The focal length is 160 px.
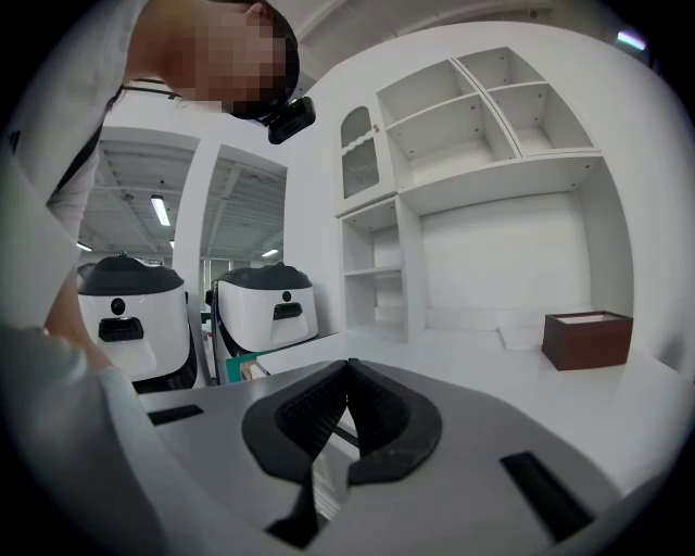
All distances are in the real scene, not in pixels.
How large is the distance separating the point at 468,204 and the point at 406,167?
0.304 metres

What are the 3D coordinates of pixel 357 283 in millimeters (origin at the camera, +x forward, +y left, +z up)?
(726, -40, -18)

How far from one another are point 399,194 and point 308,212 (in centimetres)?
93.1

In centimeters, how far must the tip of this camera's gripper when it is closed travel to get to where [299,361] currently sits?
35.4

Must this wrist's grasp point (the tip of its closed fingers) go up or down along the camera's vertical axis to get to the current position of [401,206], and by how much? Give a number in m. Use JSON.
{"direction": "up", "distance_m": 0.296}

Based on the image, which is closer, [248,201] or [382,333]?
[382,333]

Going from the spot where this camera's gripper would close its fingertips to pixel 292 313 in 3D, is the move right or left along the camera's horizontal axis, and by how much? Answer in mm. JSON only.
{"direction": "left", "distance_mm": 277}

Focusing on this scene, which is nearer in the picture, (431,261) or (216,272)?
(431,261)

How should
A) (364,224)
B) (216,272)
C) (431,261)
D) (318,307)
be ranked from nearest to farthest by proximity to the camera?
(431,261) < (364,224) < (318,307) < (216,272)

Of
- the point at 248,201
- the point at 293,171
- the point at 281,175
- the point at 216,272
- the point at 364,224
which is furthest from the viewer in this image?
the point at 216,272

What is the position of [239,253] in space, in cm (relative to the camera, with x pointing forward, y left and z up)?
(515.0, 386.6, 93.3)

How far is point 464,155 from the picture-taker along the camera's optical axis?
0.520 metres

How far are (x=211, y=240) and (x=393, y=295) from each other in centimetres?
517.7

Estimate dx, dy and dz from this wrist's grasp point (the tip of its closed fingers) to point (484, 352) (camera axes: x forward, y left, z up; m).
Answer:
(0.234, -0.367, -0.139)

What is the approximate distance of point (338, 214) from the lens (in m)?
0.666

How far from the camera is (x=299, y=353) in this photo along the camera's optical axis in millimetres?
450

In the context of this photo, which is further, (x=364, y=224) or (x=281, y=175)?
(x=281, y=175)

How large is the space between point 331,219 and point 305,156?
0.856 m

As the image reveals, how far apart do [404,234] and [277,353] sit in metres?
0.540

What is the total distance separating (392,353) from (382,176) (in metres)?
0.578

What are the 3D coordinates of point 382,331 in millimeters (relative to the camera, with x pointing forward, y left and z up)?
(625, -134, -205)

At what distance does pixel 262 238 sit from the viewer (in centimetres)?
436.1

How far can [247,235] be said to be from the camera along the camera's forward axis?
3.927 metres

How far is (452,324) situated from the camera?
588 mm

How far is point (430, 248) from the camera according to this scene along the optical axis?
2.153 feet

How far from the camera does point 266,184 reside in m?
2.113

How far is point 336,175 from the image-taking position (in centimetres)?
67.9
